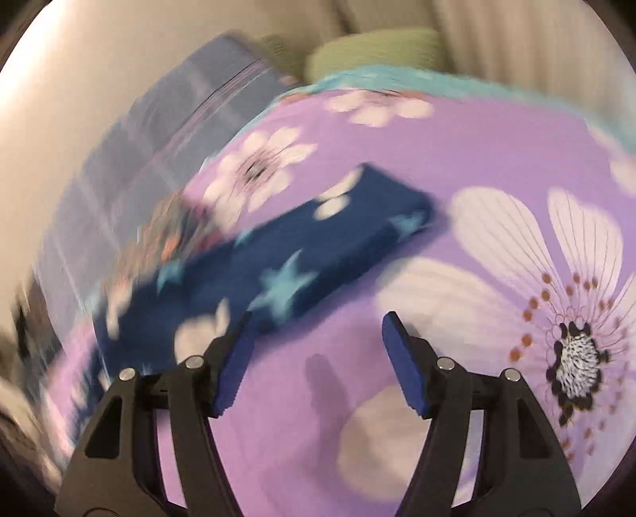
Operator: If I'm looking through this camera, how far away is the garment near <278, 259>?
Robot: Roughly 18.4 centimetres.
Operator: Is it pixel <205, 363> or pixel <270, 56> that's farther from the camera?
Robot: Pixel <270, 56>, by depth.
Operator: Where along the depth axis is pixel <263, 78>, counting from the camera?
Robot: 72.5 centimetres from the camera.
